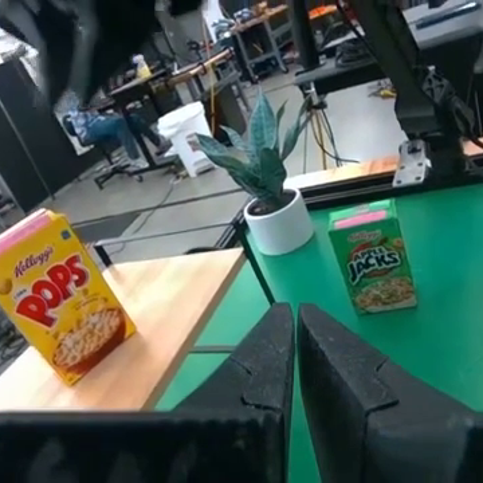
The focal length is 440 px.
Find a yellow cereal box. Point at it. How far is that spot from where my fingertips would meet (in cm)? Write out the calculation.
Where the fingertips would meet: at (295, 322), depth ~ 11.0 cm
Yellow cereal box: at (34, 267), depth ~ 30.8 cm
Forward = object depth - fingertip depth = 30.8 - 11.0 = 19.8 cm
Right of the fingertips ~ -16.7 cm
Down from the fingertips ~ -0.4 cm
Total distance = sqrt(forward**2 + right**2 + down**2) = sqrt(19.8**2 + (-16.7)**2 + (-0.4)**2) = 25.9 cm
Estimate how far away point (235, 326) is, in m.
0.593
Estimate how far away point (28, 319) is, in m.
0.311
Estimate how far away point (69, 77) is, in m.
0.322
